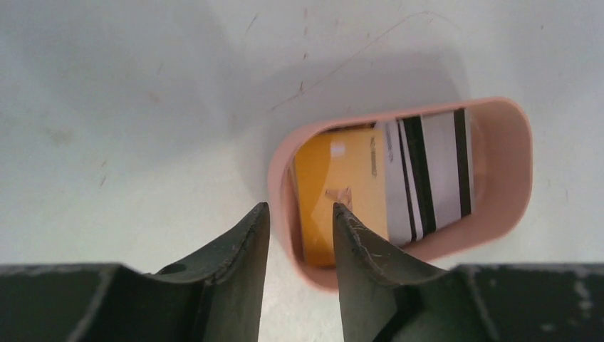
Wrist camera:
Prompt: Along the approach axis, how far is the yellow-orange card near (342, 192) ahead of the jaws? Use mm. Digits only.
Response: 26

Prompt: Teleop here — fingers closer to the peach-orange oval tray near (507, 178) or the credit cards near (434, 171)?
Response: credit cards

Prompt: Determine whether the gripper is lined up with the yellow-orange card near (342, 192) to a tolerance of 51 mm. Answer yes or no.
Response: yes

